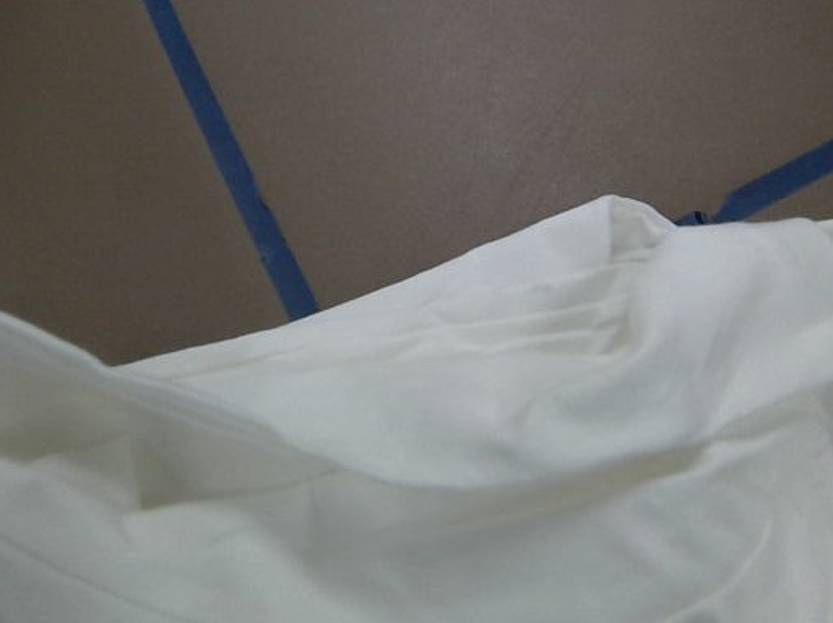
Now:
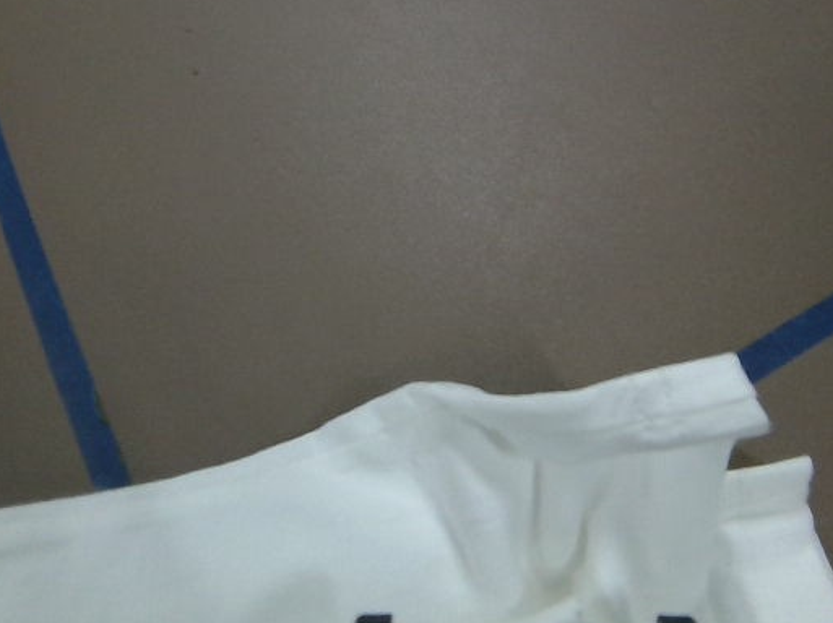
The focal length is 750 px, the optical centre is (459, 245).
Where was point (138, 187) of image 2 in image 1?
[284, 31]
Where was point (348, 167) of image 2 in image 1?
[463, 13]
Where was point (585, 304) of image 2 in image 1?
[674, 114]
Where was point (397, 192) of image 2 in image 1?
[506, 31]
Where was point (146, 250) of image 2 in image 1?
[293, 79]
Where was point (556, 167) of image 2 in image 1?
[646, 9]
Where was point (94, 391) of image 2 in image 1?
[256, 183]
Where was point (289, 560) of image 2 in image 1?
[425, 304]
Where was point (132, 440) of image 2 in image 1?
[289, 219]
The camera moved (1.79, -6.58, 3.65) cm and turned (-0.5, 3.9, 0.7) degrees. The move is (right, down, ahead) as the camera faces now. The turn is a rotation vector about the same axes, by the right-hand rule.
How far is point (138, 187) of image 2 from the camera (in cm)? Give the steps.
Same point in image 1: (284, 31)
Lens distortion: small
With the camera's turn undone = (284, 31) rotated by (0.5, -3.9, -0.7) degrees = (226, 22)
Disparity in y = 22 - 187 = -165 px
Pixels from centre = 22 - 245 = -223 px
Depth = (focal length · move down - pixels from centre · move ahead) / disparity = (750 · (-6.58) - (-223) · 3.65) / (-165) = (-4935 - (-813.95)) / (-165) = -4121.05 / (-165) = 25.0 cm
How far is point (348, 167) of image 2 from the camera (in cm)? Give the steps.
Same point in image 1: (463, 13)
Lens distortion: small
With the camera's turn undone = (463, 13) rotated by (0.5, -3.9, -0.7) degrees = (409, 6)
Disparity in y = 6 - 167 = -161 px
Pixels from centre = 6 - 245 = -239 px
Depth = (focal length · move down - pixels from centre · move ahead) / disparity = (750 · (-6.58) - (-239) · 3.65) / (-161) = (-4935 - (-872.35)) / (-161) = -4062.65 / (-161) = 25.2 cm
